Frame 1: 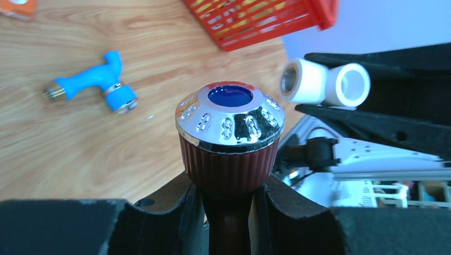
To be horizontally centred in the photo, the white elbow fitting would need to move left.
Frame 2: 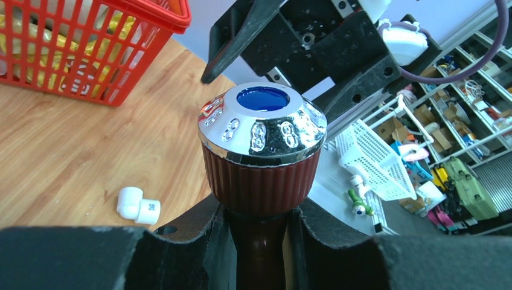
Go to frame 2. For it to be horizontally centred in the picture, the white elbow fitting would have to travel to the right.
